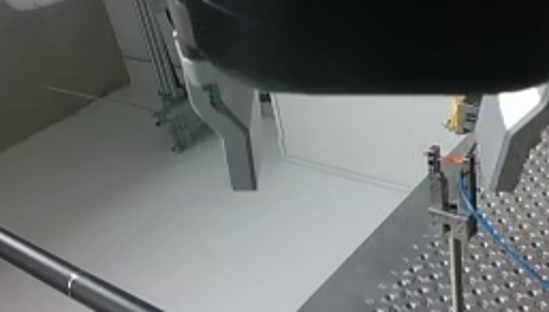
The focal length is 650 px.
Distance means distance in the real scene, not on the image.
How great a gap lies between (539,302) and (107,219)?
170.2cm

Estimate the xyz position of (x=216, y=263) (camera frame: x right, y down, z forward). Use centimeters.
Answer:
(-15.3, 28.8, 176.1)

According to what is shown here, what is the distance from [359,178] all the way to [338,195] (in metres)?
0.087

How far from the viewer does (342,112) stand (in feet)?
6.092

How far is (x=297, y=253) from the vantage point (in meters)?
1.735

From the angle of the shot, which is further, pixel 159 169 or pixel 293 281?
pixel 159 169

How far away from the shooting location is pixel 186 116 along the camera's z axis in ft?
7.700

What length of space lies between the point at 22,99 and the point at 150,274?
1.195m

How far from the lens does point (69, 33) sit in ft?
8.925

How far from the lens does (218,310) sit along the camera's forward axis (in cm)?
160.6

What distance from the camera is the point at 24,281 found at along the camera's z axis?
1.895 metres

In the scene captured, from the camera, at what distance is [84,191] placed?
223.3 centimetres

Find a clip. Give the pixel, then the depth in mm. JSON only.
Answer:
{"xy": [453, 219], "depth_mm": 434}

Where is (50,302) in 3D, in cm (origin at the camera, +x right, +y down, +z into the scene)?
(-59.2, 38.7, 179.2)

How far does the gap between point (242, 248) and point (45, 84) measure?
1.335 m

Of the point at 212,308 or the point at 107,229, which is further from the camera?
the point at 107,229

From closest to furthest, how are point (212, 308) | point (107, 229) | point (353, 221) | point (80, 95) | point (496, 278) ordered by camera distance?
1. point (496, 278)
2. point (212, 308)
3. point (353, 221)
4. point (107, 229)
5. point (80, 95)

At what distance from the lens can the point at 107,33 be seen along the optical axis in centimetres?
286.5

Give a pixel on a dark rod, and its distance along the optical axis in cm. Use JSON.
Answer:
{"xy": [77, 276], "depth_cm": 70.0}

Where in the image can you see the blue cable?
[547,283]
